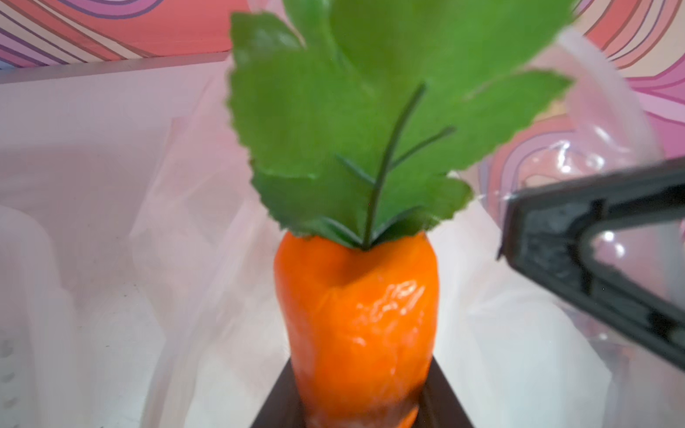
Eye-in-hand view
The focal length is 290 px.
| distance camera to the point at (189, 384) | 261 mm |
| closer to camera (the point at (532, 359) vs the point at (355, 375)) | The point at (355, 375) |
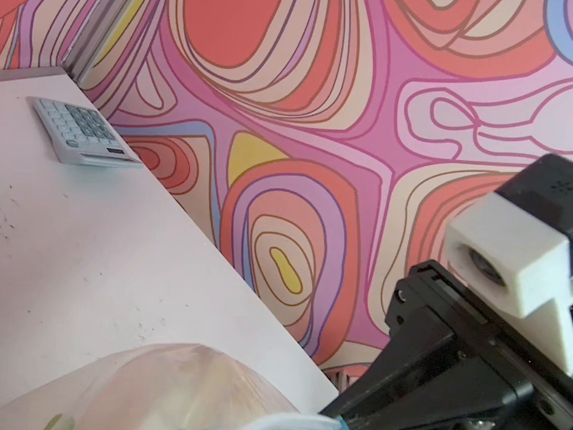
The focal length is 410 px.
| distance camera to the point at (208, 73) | 675 mm |
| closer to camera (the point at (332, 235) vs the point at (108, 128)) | The point at (108, 128) |
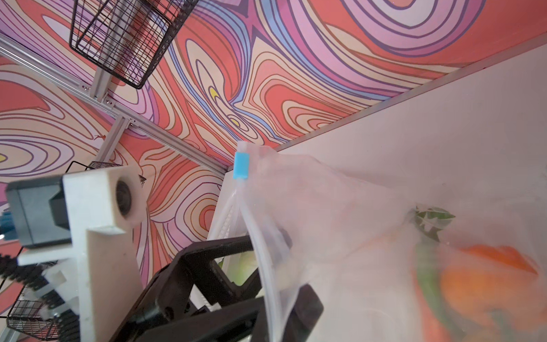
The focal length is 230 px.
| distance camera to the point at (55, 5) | 501 mm |
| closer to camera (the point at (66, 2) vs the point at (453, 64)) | The point at (453, 64) |
